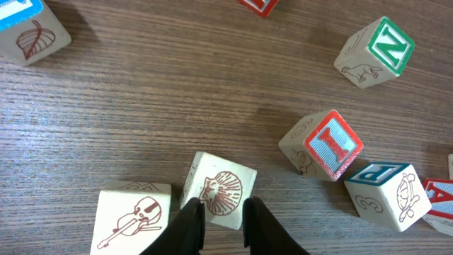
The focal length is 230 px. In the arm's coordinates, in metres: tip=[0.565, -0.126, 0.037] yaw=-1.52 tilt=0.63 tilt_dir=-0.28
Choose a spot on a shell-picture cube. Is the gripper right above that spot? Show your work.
Shell-picture cube: at (221, 190)
Going straight down, the gripper lands at: (217, 202)
Gap right in the image ≈ 0.001 m
Gap up in the image ≈ 0.005 m
Image right, in the arm's axes = (cos(yaw), sin(yaw)) = (cos(-1.52), sin(-1.52)) = (0.051, -0.999)
Image up, in the arm's axes = (-sin(yaw), cos(yaw)) = (0.999, 0.051)
Move = gap right * image right + gap up * image up = 0.001 * (0.051, -0.999) + 0.005 * (0.999, 0.051) = (0.005, -0.001) m
Target = tip + move = (0.565, -0.126) + (0.005, -0.001) = (0.570, -0.127) m
Length of the move = sqrt(0.005^2 + (-0.001)^2) = 0.005 m
Lined up (within 0.02 m)? 0.005 < 0.02, so yes
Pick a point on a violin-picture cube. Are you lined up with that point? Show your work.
Violin-picture cube: at (135, 215)
Going straight down, the gripper lands at: (217, 202)
Gap right in the image ≈ -0.037 m
Gap up in the image ≈ -0.006 m
Image right, in the arm's axes = (cos(yaw), sin(yaw)) = (cos(-1.52), sin(-1.52)) = (0.051, -0.999)
Image up, in the arm's axes = (-sin(yaw), cos(yaw)) = (0.999, 0.051)
Move = gap right * image right + gap up * image up = -0.037 * (0.051, -0.999) + (-0.006) * (0.999, 0.051) = (-0.008, 0.037) m
Target = tip + move = (0.565, -0.126) + (-0.008, 0.037) = (0.557, -0.089) m
Length of the move = sqrt((-0.008)^2 + 0.037^2) = 0.038 m
Lined up (within 0.02 m)? 0.038 >= 0.02, so no
